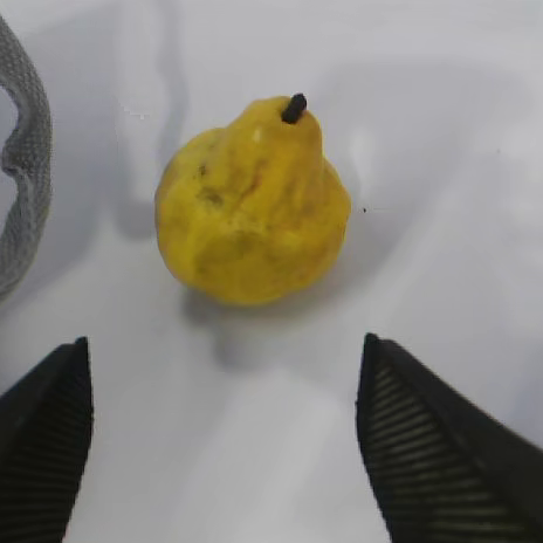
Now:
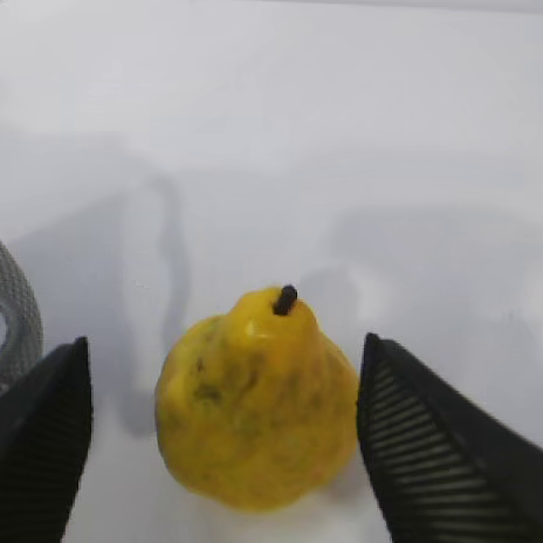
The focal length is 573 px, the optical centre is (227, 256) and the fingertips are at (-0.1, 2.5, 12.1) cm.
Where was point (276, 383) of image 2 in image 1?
[276, 189]
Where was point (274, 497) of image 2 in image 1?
[261, 293]
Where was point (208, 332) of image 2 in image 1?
[211, 141]
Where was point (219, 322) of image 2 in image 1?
[221, 132]
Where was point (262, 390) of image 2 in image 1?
[262, 194]
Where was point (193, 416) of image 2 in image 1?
[194, 216]
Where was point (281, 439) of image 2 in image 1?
[274, 241]
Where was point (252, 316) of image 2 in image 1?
[259, 123]
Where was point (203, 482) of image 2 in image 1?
[198, 276]
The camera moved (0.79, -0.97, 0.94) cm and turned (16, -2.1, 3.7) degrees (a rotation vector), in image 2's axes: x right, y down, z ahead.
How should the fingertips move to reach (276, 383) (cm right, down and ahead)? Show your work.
In image 1: (276, 189)
Lens distortion: small
Corrected for the turn = (276, 189) rotated by (-16, 2.1, -3.7) degrees = (298, 346)
Disparity in y = 346 - 383 = -37 px
Pixels from centre = 346 - 256 = 90 px
Depth = (focal length * move down - pixels from centre * move ahead) / disparity = (573 * (-0.97) - 90 * 0.94) / (-37) = (-555.81 - 84.6) / (-37) = -640.41 / (-37) = 17.3 cm
Right of the camera = (x - centre x) * depth / focal length = (276 - 227) * 17.3 / 573 = 1.5 cm
Down from the camera = (y - centre y) * depth / focal length = (383 - 256) * 17.3 / 573 = 3.8 cm
From the fingertips = (right, down, depth) - fingertips = (1.5, 3.8, 17.3) - (-0.1, 2.5, 12.1) = (1.6, 1.3, 5.2) cm
Between the fingers? no
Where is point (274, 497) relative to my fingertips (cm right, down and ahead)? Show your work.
In image 1: (261, 293)
Lens distortion: small
Corrected for the turn = (261, 293) rotated by (-16, 2.1, -3.7) degrees = (293, 458)
Disparity in y = 458 - 497 = -39 px
Pixels from centre = 458 - 256 = 202 px
Depth = (focal length * move down - pixels from centre * move ahead) / disparity = (573 * (-0.97) - 202 * 0.94) / (-39) = (-555.81 - 189.88) / (-39) = -745.69 / (-39) = 19.1 cm
Right of the camera = (x - centre x) * depth / focal length = (274 - 227) * 19.1 / 573 = 1.6 cm
Down from the camera = (y - centre y) * depth / focal length = (497 - 256) * 19.1 / 573 = 8.0 cm
From the fingertips = (right, down, depth) - fingertips = (1.6, 8.0, 19.1) - (-0.1, 2.5, 12.1) = (1.7, 5.5, 7.0) cm
Between the fingers? no
